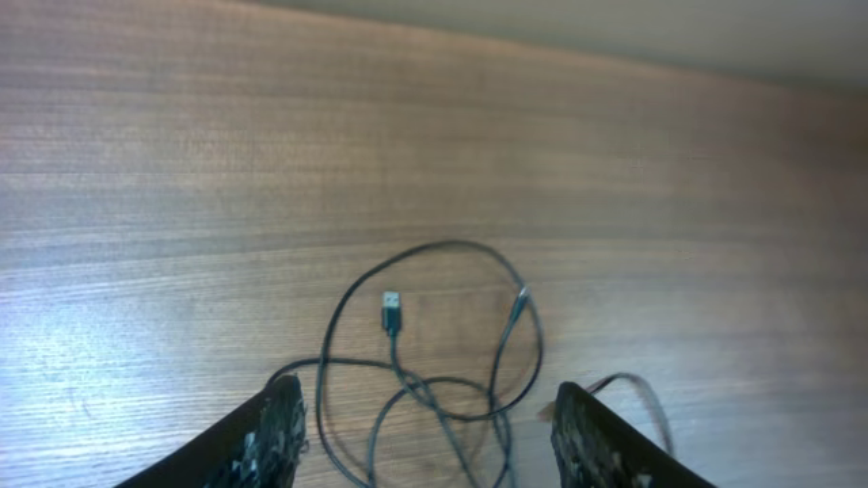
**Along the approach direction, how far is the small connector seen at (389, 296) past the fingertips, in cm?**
22.4 centimeters

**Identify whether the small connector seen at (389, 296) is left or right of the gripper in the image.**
Left

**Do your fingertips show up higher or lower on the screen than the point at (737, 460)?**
Higher

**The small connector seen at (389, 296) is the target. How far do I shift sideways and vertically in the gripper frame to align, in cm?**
Left: 3.5 centimeters, down: 11.7 centimeters

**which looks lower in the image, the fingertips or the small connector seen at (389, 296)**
The fingertips

